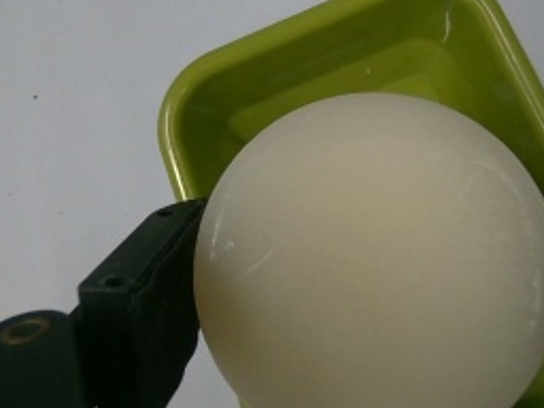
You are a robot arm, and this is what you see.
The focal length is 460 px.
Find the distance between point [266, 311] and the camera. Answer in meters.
about 0.074 meters
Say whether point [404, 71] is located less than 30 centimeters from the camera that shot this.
yes
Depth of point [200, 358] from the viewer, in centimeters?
about 14.9 centimeters
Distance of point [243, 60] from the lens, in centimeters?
about 12.2 centimeters
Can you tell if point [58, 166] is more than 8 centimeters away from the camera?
yes
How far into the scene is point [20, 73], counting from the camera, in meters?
about 0.185 meters
